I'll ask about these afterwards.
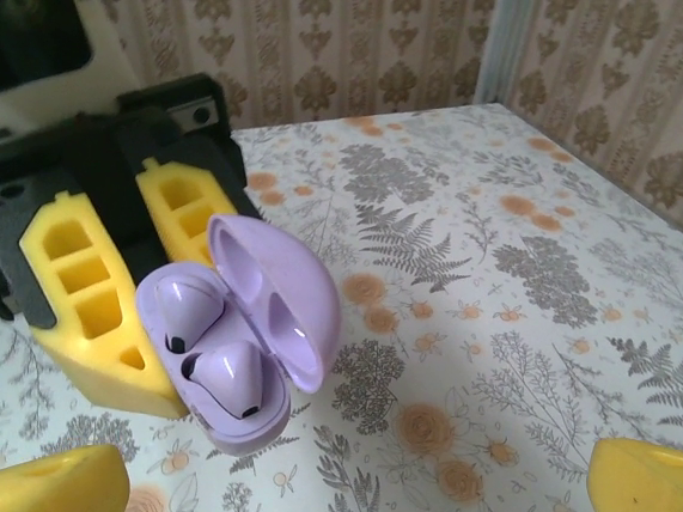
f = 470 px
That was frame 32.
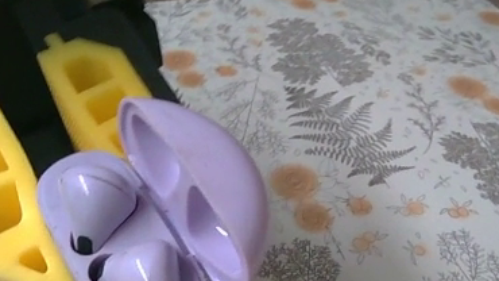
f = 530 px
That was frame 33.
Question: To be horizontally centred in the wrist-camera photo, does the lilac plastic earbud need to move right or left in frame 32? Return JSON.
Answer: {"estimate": "right"}

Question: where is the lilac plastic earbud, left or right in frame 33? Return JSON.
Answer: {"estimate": "left"}

